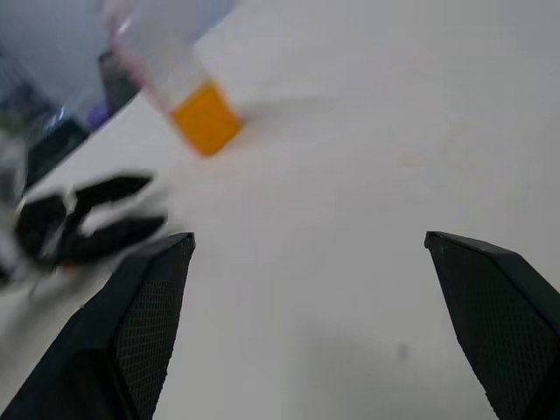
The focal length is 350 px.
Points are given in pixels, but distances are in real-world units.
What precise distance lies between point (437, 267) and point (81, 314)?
8.9 centimetres

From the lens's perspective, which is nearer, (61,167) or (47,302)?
(47,302)

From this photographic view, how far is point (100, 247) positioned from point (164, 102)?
0.141 metres

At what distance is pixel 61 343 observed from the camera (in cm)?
5.7

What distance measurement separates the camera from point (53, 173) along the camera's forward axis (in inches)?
21.57

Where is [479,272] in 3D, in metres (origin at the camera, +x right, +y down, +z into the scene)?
(0.046, 0.014, 0.077)

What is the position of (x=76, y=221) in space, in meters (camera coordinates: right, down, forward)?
(-0.178, 0.009, 0.299)

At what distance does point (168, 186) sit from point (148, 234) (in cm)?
6.8

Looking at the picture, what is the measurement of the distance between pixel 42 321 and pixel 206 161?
20.1 cm

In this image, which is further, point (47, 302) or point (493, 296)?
point (47, 302)

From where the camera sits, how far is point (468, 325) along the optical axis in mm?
81

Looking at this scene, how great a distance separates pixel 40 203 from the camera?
0.922 feet

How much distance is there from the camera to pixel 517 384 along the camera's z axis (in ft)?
0.212

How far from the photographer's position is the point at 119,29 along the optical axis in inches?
10.94

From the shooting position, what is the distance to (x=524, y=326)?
0.063 meters

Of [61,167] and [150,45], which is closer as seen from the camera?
[150,45]

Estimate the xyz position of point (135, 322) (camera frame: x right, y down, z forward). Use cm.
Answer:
(-2.6, 2.1, 6.3)

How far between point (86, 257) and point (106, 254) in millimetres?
16

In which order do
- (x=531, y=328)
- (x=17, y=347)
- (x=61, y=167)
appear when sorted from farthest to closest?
1. (x=61, y=167)
2. (x=17, y=347)
3. (x=531, y=328)

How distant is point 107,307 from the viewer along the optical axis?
6.2 cm

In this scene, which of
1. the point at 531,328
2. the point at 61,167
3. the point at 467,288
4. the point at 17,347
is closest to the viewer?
the point at 531,328

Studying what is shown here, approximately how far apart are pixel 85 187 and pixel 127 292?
0.293 m

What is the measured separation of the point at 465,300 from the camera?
0.082 meters
